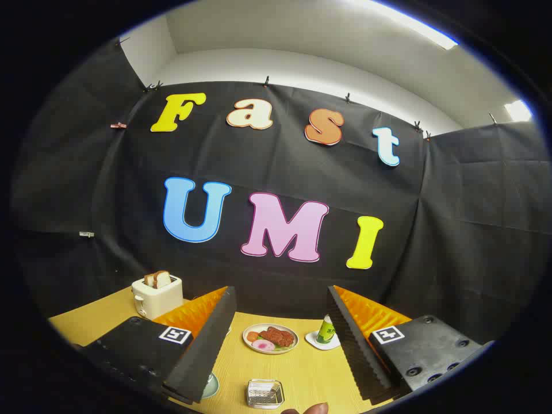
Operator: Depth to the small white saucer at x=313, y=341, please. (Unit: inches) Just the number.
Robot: 19.9
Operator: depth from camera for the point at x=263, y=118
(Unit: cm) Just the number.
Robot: 81.0
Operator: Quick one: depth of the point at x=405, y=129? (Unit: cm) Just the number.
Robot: 83.3
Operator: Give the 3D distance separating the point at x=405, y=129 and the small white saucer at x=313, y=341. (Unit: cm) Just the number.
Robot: 131.1
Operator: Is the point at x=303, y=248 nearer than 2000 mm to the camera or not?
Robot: yes
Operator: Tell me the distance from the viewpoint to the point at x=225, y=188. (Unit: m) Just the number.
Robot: 0.794
